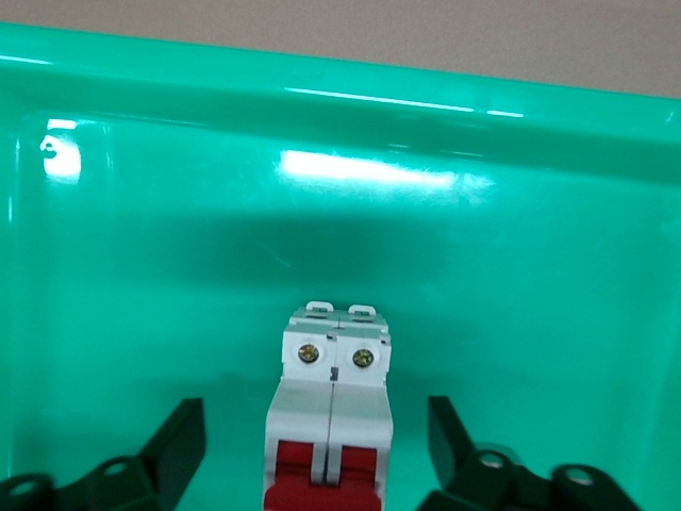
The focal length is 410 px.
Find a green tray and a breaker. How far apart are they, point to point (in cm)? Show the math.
Green tray: at (195, 191), depth: about 16.9 cm
Breaker: at (330, 419), depth: about 11.7 cm
Gap in the image plane: about 9.3 cm
Depth gap = 16.9 - 11.7 = 5.2 cm
Total distance = sqrt(gap in the image plane^2 + depth gap^2) = sqrt(9.3^2 + 5.2^2) = 10.7 cm
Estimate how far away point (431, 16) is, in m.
0.158
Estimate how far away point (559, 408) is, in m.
0.179
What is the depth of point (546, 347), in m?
0.176
